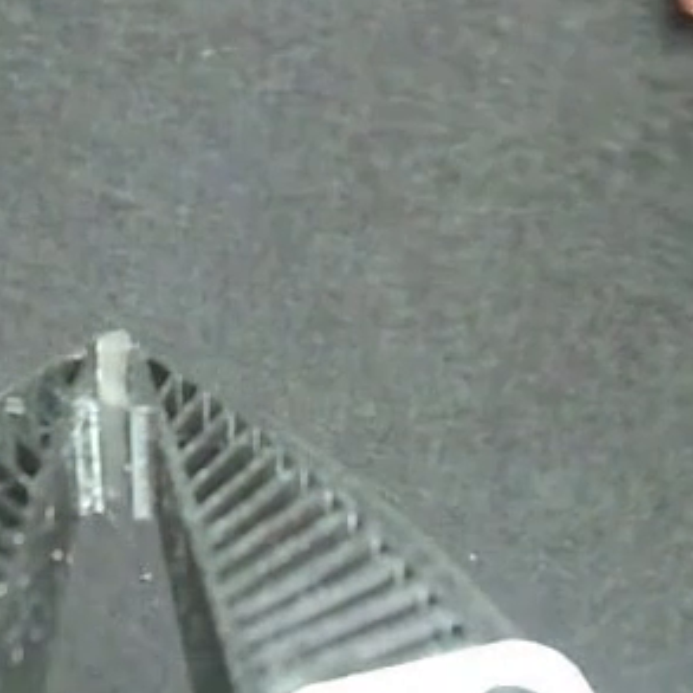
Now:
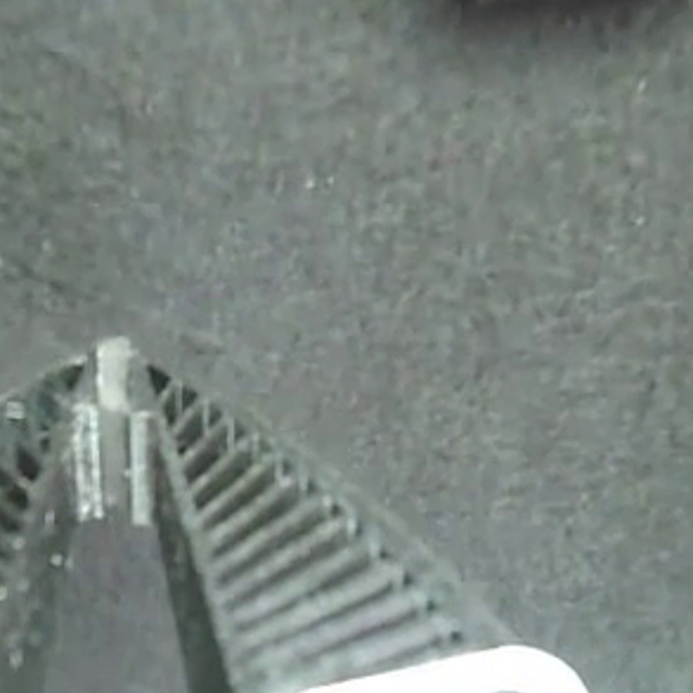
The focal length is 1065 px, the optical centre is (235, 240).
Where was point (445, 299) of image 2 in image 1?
[333, 154]
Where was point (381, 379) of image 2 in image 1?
[281, 227]
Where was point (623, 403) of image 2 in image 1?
[495, 244]
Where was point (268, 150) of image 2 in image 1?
[169, 22]
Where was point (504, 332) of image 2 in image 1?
[387, 182]
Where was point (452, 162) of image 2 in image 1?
[339, 30]
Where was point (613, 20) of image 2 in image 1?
out of view
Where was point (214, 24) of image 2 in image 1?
out of view
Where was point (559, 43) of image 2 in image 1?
out of view
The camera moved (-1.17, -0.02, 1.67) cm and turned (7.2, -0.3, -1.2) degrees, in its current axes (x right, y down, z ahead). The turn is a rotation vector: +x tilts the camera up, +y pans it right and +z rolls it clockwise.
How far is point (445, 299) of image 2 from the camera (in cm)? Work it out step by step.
Same point in image 1: (333, 154)
Lens distortion: small
Without the rotation = (333, 154) rotated by (-7.2, 0.3, 1.2) degrees = (339, 290)
Shift in x = 339 - 445 = -106 px
Pixels from centre = 339 - 235 = 104 px
Depth = (focal length * move right - pixels from centre * move ahead) / shift = (1065 * (-1.17) - 104 * 1.67) / (-106) = (-1246.05 - 173.68) / (-106) = -1419.73 / (-106) = 13.4 cm
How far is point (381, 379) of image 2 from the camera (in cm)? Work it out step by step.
Same point in image 1: (281, 227)
Lens distortion: small
Without the rotation = (281, 227) rotated by (-7.2, 0.3, 1.2) degrees = (286, 362)
Shift in x = 286 - 381 = -95 px
Pixels from centre = 286 - 235 = 51 px
Depth = (focal length * move right - pixels from centre * move ahead) / shift = (1065 * (-1.17) - 51 * 1.67) / (-95) = (-1246.05 - 85.17) / (-95) = -1331.22 / (-95) = 14.0 cm
